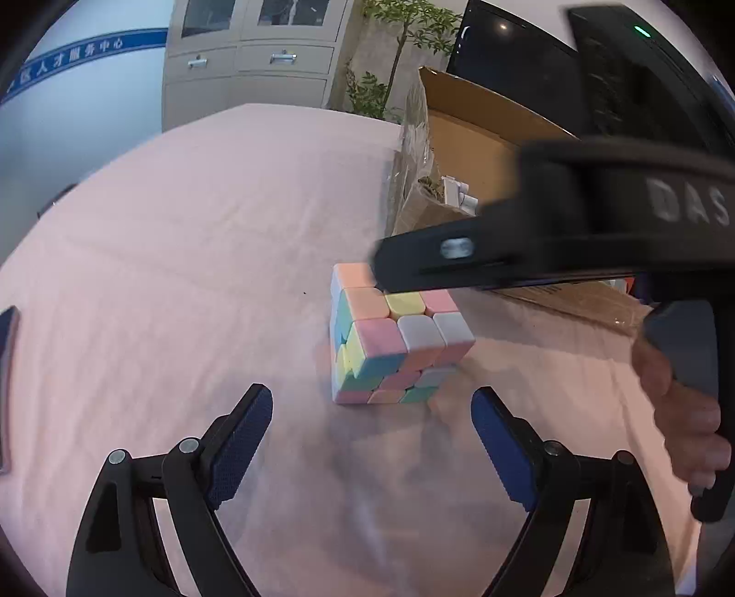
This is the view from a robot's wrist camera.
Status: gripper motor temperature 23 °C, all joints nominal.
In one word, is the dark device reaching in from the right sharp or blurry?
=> Blurry
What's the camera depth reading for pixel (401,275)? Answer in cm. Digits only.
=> 8.5
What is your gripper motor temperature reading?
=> It is 23 °C.
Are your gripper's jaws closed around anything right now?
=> No, my jaws are open with nothing held between them.
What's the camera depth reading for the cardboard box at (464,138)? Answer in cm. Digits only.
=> 35.0
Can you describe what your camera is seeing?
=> A pastel puzzle cube sits on a pink cloth-covered table in front of my gripper jaws, with another dark gripper reaching in from the right, an open cardboard box behind it, and a cabinet and a plant in the background.
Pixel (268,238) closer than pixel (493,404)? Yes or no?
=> no
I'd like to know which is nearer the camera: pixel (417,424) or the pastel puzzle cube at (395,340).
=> pastel puzzle cube at (395,340)
